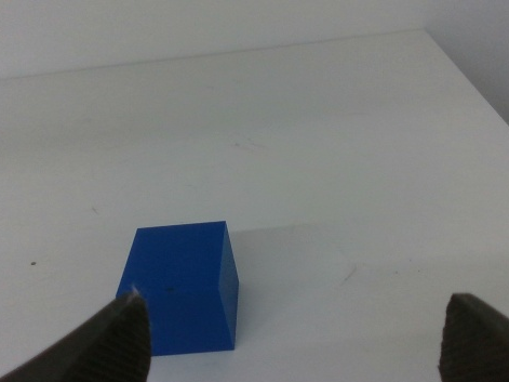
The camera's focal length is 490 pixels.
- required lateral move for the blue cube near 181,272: left
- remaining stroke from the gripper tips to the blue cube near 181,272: 12.0 centimeters
